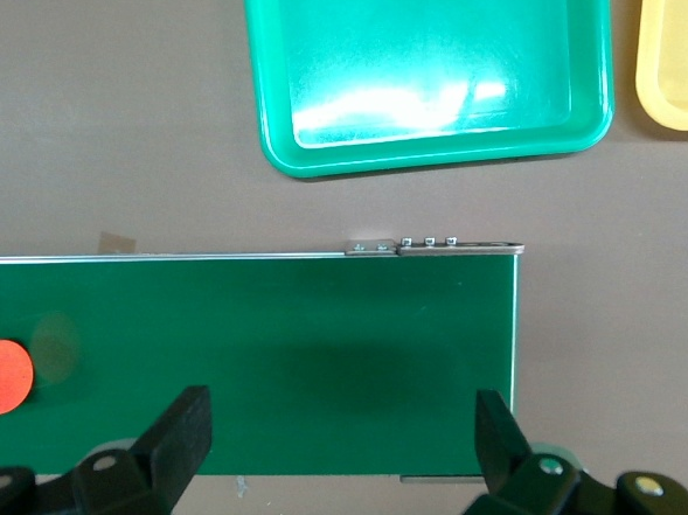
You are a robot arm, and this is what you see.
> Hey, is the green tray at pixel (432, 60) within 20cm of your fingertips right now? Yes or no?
no
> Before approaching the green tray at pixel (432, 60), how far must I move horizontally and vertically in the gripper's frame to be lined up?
right by 5.5cm, then up by 17.1cm
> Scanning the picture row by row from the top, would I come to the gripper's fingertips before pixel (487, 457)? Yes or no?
yes
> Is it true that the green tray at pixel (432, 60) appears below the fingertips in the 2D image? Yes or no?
no
